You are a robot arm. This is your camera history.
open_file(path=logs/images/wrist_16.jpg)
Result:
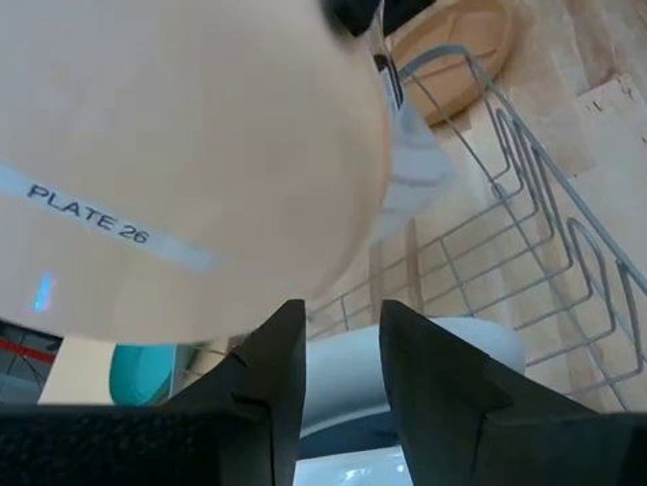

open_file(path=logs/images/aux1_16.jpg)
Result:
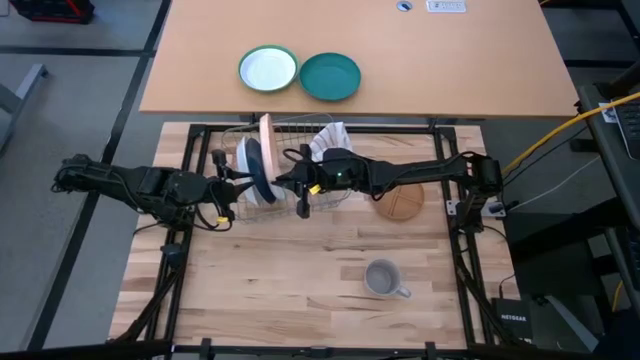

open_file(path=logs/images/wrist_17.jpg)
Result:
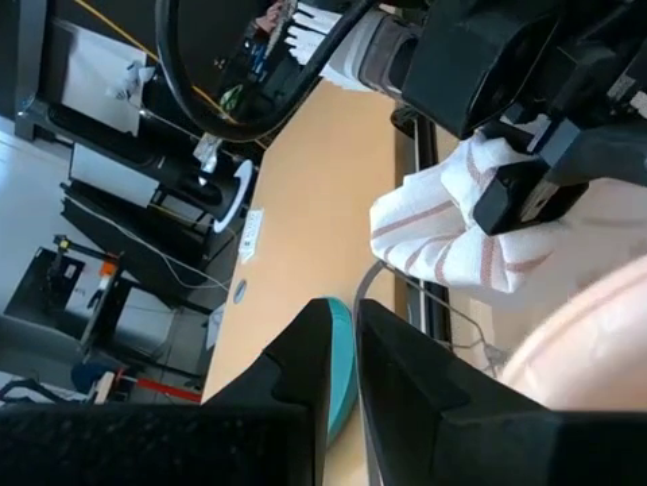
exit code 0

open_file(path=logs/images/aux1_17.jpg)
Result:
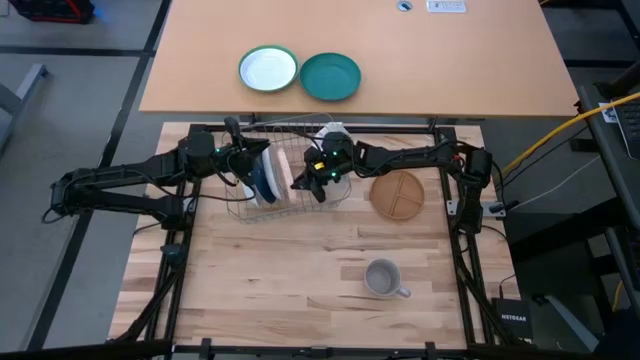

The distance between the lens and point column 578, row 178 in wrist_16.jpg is 0.369 meters.
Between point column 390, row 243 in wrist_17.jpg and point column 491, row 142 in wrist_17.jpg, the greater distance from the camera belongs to point column 390, row 243 in wrist_17.jpg.
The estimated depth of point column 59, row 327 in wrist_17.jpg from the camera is 2.802 meters.
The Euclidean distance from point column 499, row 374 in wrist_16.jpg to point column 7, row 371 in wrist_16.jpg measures 3.807 meters.
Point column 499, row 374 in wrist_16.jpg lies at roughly 0.069 meters from the camera.
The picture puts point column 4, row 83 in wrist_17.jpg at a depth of 3.538 meters.
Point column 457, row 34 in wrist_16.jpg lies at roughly 0.563 meters from the camera.
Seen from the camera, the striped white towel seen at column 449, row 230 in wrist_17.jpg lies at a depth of 0.321 meters.
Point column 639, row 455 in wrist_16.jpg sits 0.037 meters from the camera.
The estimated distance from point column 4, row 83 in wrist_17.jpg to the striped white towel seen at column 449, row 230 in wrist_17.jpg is 4.502 meters.
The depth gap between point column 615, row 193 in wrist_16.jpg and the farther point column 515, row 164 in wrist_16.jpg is 0.072 meters.
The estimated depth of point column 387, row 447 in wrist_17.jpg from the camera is 0.078 meters.
